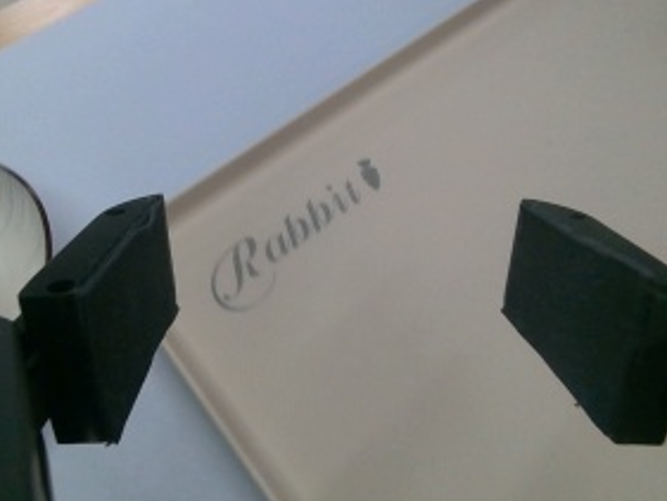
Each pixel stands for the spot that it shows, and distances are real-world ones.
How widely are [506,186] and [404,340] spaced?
9.2cm

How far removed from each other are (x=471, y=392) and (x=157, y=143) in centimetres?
20.8

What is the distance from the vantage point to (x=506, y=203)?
0.787 feet

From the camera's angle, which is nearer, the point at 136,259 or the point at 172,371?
the point at 136,259

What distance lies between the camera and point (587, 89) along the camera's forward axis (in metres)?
0.275

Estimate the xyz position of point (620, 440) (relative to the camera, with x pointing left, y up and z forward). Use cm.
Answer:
(-4.5, -3.0, 8.3)

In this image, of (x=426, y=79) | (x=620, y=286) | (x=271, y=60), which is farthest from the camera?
(x=271, y=60)

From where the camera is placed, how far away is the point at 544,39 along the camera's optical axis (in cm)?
29.9

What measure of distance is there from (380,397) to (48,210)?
0.197m

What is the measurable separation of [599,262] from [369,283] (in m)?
0.140

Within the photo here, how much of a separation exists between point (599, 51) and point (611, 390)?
26.6 cm

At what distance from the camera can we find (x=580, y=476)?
6.97 inches

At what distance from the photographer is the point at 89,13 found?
0.366 metres

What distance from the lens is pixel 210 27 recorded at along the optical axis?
1.119 ft

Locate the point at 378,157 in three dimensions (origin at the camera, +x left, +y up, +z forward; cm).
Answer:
(-2.2, 4.7, 26.1)

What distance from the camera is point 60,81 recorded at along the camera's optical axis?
32.3cm

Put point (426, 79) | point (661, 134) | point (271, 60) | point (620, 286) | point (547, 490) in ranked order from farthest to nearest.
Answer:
point (271, 60)
point (426, 79)
point (661, 134)
point (547, 490)
point (620, 286)

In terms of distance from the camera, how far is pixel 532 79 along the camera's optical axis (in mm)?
282

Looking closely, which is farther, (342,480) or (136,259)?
(342,480)

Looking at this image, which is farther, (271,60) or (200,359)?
(271,60)

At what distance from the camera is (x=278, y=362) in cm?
20.7

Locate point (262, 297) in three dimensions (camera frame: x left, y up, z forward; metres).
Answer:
(0.031, -0.021, 0.223)

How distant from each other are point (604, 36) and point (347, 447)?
266 mm
